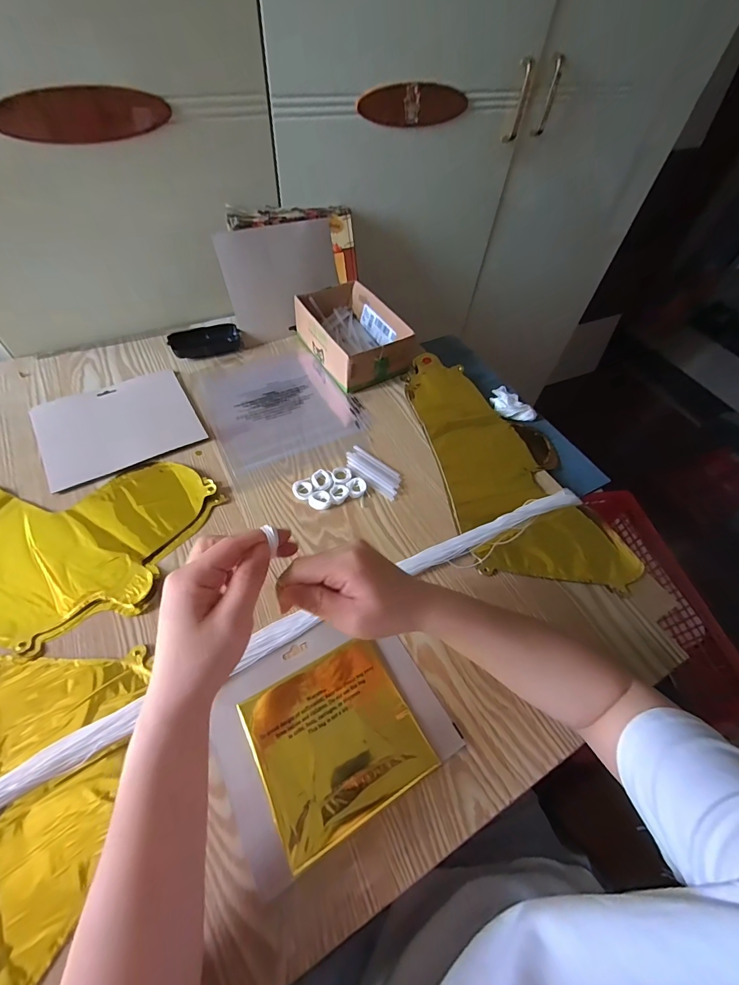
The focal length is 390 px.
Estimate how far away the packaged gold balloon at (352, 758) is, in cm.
35.6
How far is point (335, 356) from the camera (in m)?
0.612
